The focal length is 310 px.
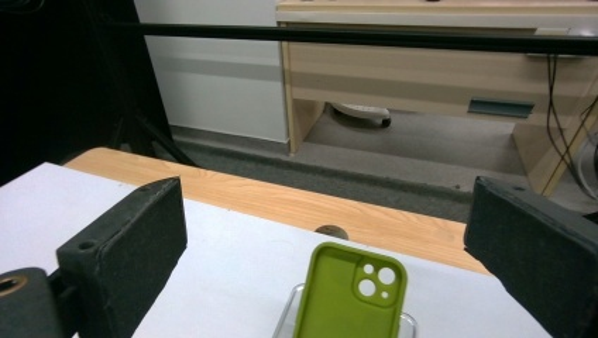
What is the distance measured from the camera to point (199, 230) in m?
0.415

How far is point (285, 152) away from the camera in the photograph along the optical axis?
1.694 meters

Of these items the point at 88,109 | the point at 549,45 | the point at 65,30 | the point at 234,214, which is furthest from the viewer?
the point at 88,109

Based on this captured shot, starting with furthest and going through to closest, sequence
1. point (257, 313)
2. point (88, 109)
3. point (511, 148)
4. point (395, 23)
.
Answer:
1. point (511, 148)
2. point (88, 109)
3. point (395, 23)
4. point (257, 313)

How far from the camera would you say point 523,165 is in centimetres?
151.5

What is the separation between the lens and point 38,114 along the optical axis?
1.233 metres

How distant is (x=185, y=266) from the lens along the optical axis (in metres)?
0.366

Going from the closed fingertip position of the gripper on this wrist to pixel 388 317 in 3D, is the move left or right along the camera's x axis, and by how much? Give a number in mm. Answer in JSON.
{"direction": "right", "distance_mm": 60}

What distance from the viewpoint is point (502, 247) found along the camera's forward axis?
8.1 centimetres

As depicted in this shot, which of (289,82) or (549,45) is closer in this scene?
(549,45)

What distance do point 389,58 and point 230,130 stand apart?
0.935m

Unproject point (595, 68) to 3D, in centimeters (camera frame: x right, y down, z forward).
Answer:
(98.8, -33.3, 101.2)

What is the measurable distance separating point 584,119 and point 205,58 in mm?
1595

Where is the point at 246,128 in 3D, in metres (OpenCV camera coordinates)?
(-0.286, -0.219, 1.694)

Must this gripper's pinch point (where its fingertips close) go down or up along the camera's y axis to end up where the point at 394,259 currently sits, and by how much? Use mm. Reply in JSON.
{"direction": "down", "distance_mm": 64}

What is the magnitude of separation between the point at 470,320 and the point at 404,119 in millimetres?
1820

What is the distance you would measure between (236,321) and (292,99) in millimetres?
1315

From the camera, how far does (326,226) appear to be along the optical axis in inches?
17.18

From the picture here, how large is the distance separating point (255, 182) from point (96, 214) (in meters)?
0.243

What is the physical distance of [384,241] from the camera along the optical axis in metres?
0.408

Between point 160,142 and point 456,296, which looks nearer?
point 456,296

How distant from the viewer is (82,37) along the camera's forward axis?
4.239 feet

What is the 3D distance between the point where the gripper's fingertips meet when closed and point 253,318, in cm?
25.2

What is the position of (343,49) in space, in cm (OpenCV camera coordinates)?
(19.1, -49.8, 128.1)

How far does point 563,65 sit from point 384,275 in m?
1.227

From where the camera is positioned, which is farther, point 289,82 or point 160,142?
point 160,142

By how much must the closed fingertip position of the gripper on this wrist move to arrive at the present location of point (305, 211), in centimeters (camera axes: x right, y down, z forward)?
(0.2, 5.9, 35.2)
